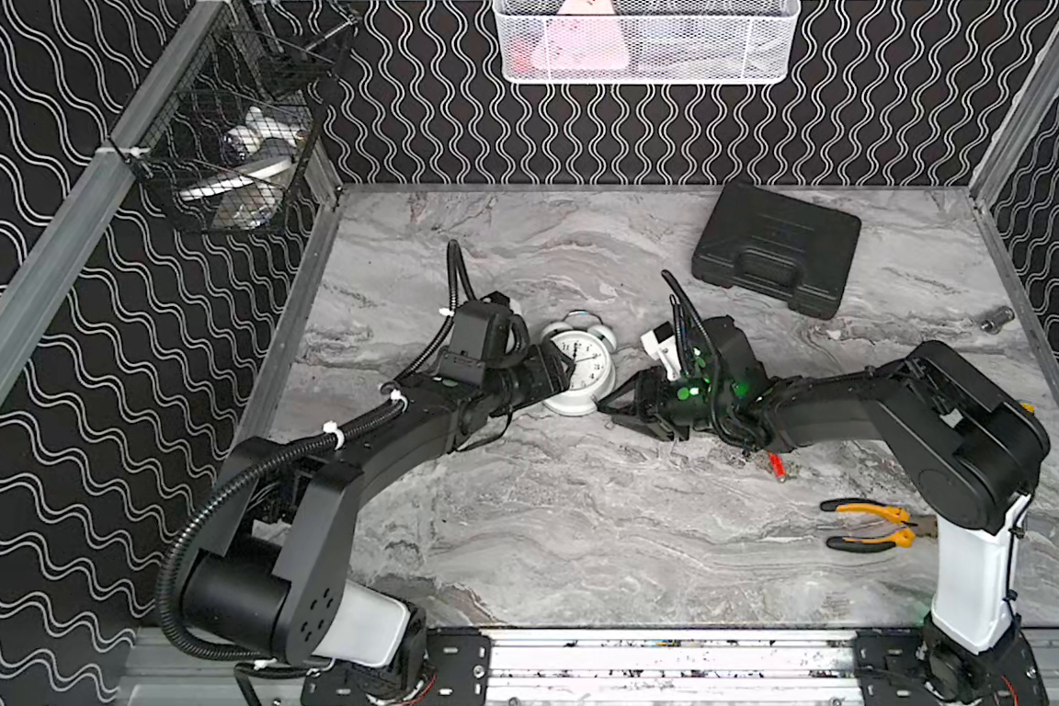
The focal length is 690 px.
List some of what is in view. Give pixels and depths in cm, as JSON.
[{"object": "small metal socket", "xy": [1007, 313], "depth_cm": 103.2}, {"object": "black wire mesh basket", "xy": [221, 139], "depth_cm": 85.7}, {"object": "white wire mesh basket", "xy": [554, 24], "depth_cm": 91.5}, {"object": "white items in black basket", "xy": [260, 149], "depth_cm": 88.0}, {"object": "pink triangle card", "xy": [585, 34], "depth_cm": 91.5}, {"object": "black plastic tool case", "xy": [756, 240], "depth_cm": 108.4}]
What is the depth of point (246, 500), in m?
0.459
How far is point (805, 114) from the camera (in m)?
1.149
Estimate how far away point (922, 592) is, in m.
0.817
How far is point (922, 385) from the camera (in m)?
0.588
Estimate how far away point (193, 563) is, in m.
0.449
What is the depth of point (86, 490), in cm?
70.6
